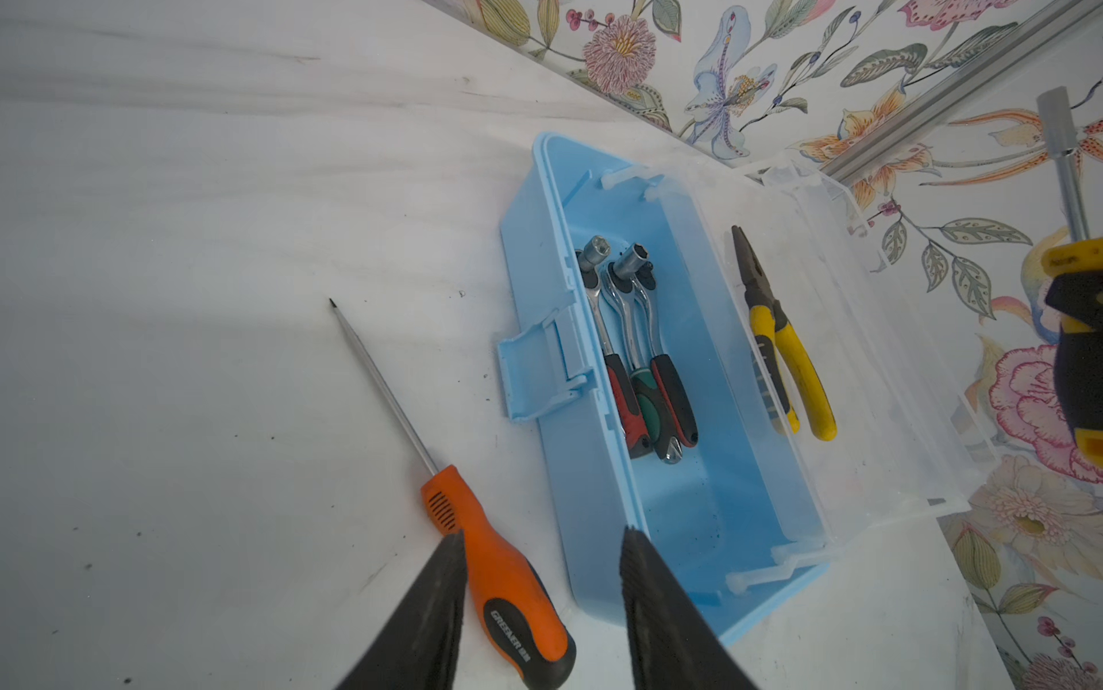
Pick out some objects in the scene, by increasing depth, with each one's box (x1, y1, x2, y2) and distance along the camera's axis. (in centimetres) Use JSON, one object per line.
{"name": "orange screwdriver", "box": [330, 299, 576, 690], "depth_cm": 16.6}
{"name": "yellow pliers", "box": [732, 225, 837, 441], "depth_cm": 25.8}
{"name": "blue plastic toolbox", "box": [499, 133, 826, 644], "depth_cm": 26.8}

